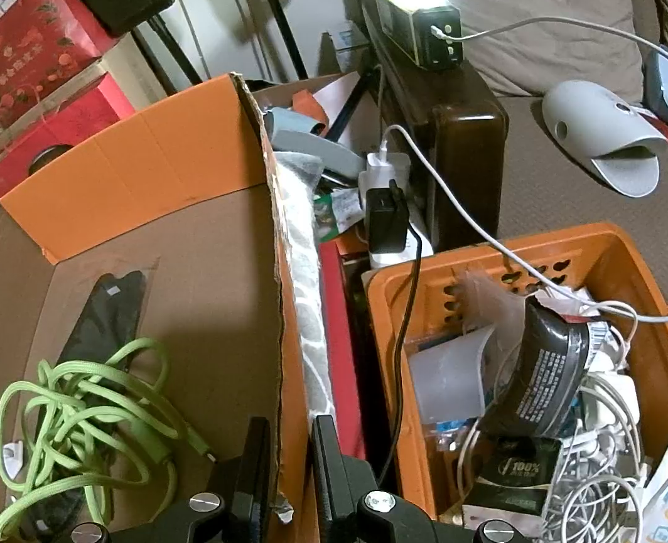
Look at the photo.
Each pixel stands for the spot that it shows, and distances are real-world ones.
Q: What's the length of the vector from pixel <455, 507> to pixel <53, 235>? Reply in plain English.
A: About 40.3 centimetres.
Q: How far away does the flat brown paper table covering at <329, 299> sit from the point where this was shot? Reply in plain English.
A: I can't answer that: there isn't a flat brown paper table covering in the photo.
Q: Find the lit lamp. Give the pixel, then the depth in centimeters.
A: <418, 19>, 34.9 centimetres
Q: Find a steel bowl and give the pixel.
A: No steel bowl in view, so I can't say.
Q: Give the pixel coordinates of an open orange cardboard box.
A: <148, 163>
